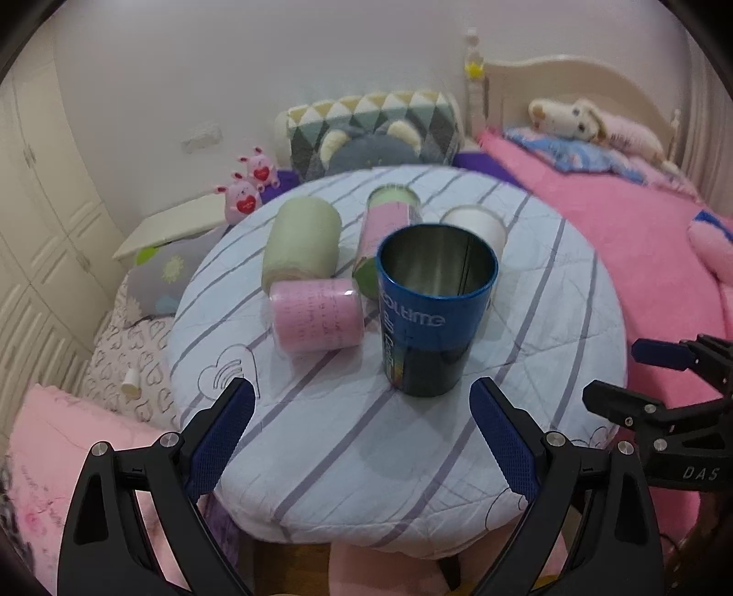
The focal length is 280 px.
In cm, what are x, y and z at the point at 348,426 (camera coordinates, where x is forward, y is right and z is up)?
(18.8, -0.9, -8.9)

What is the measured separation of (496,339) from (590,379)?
9.6 centimetres

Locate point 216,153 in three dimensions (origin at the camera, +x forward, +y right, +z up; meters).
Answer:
(1.124, -0.710, 0.729)

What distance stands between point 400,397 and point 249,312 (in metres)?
0.178

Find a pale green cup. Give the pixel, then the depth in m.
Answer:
(300, 245), 0.251 m

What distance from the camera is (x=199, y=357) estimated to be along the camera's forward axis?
0.247 metres

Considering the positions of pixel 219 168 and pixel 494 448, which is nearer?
pixel 494 448

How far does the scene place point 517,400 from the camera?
0.180 metres

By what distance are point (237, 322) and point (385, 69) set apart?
1169mm

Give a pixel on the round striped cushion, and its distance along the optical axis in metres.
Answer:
(550,321), 0.217 metres

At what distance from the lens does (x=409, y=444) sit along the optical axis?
0.569 ft

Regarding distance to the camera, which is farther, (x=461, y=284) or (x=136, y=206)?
(x=136, y=206)

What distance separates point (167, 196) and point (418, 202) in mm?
1589

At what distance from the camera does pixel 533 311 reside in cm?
22.8

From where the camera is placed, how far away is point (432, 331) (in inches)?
5.43

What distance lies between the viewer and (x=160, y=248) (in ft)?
3.305

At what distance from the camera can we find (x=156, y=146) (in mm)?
1027

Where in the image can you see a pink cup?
(316, 314)

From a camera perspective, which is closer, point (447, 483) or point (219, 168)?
point (447, 483)

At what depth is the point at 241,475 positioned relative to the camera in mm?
169

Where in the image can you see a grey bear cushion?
(376, 147)

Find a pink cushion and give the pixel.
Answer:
[55, 440]
